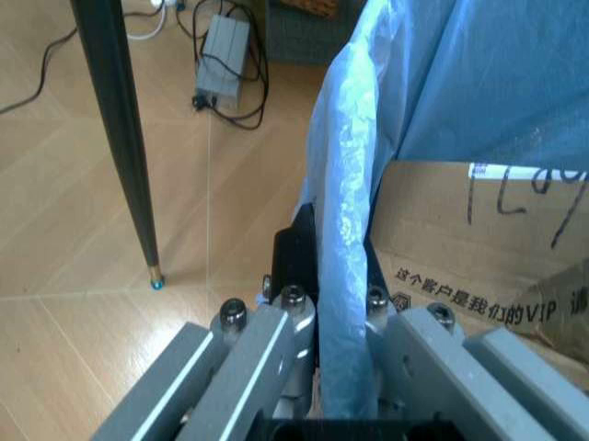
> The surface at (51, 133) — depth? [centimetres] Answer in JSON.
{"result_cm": 84.4}
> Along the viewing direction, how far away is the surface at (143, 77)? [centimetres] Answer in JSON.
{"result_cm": 95.5}
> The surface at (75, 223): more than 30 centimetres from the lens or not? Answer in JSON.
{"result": true}
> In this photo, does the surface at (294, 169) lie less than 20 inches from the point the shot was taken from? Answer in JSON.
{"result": false}
